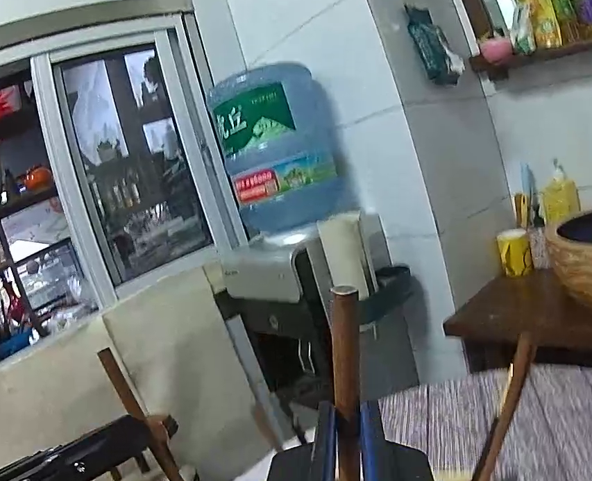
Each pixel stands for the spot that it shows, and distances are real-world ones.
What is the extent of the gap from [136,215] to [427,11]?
917 millimetres

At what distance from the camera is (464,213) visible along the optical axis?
0.980 meters

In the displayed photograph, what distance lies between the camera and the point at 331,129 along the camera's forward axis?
1.035m

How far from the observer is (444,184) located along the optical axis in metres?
0.942

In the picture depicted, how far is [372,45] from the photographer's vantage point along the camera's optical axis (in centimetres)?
87.4

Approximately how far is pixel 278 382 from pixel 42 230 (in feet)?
2.589

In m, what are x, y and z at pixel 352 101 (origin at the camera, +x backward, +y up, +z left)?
(-0.974, 0.333, -0.127)

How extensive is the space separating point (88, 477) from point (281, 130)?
841 mm

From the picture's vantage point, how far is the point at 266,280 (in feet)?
3.114

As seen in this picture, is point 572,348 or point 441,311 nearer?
point 572,348

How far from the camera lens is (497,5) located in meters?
0.972

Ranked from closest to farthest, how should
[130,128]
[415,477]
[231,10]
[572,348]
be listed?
[415,477], [572,348], [130,128], [231,10]

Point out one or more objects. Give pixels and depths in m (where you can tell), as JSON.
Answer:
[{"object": "dispenser", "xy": [268, 272], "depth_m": 0.934}, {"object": "blue water jug", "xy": [275, 148]}]

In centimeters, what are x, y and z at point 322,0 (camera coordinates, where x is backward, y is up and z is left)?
(-93.0, 59.4, -4.7)

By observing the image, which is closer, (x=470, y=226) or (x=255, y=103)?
(x=255, y=103)

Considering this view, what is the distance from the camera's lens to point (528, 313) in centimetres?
77.4

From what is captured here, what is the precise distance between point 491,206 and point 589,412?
2.341 ft

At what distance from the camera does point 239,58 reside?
1.229 metres
